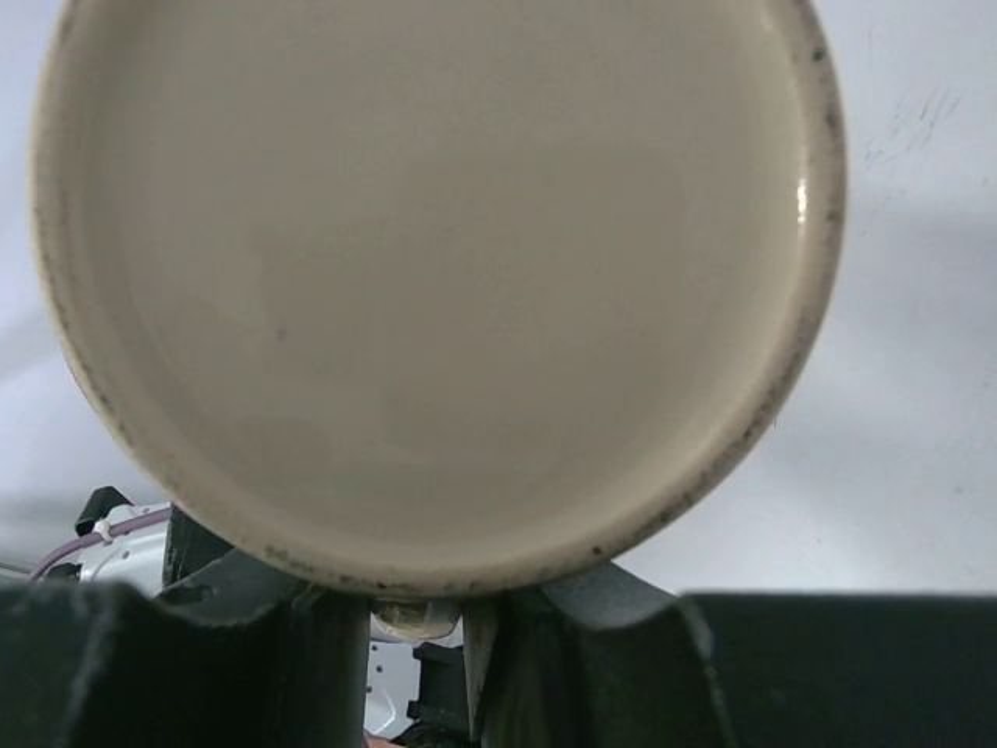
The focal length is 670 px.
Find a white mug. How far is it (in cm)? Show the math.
Position in the image: (440, 226)
Opposite edges: (49, 299), (827, 299)
Apparent size = 827 − 49 = 778 px
Real size ≈ 8.3 cm
Depth = focal length × real size ÷ apparent size = 670 × 8.3 ÷ 778 = 7.1 cm
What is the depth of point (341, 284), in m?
0.075
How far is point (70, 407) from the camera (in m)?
0.801
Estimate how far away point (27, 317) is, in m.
0.755
